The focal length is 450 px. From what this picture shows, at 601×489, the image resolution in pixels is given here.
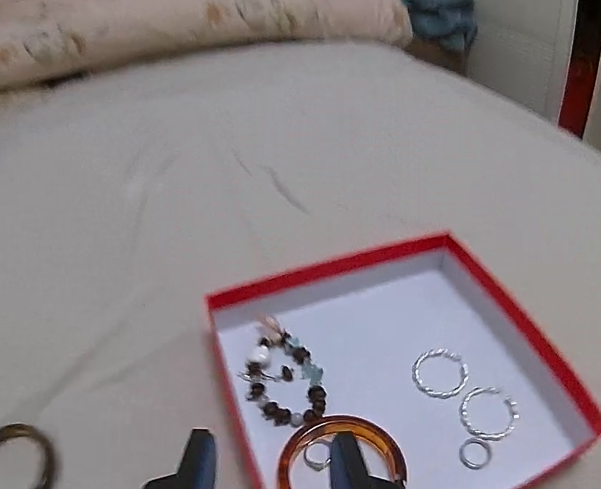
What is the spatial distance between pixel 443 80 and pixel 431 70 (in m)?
0.106

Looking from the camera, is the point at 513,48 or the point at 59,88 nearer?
the point at 59,88

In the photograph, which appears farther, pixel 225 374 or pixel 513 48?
pixel 513 48

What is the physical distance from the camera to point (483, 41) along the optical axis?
1.466 metres

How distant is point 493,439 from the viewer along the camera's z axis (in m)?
0.241

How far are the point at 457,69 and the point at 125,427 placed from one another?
1.690 metres

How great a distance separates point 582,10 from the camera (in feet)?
3.449

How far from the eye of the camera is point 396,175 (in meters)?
0.517

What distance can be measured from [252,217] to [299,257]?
0.271 ft

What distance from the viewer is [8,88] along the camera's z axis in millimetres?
960

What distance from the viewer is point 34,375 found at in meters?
0.290

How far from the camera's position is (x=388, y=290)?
350 mm

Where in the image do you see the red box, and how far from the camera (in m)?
[525, 327], 0.274 m

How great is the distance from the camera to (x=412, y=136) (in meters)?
0.617

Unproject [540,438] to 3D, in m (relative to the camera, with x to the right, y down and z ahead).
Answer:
(0.158, 0.117, 0.237)

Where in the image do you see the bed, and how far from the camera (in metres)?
(43, 270), 0.397 metres

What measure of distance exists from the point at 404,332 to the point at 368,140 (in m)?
0.354

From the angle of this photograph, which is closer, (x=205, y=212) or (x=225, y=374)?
(x=225, y=374)

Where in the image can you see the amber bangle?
(288, 476)

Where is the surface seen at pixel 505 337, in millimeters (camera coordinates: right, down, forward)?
(151, 62, 296)
